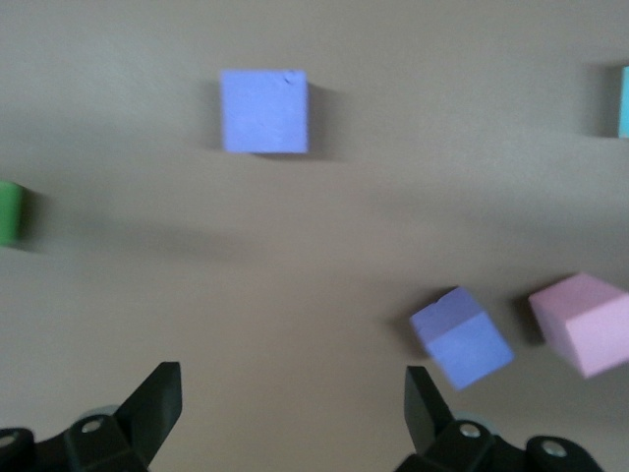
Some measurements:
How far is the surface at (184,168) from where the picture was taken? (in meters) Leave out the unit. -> 0.359
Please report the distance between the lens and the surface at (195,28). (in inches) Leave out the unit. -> 13.0
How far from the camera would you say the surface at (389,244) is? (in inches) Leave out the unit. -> 15.0
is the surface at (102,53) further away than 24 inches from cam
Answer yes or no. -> no
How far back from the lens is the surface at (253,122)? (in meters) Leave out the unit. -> 0.293
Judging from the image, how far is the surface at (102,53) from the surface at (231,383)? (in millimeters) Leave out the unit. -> 345
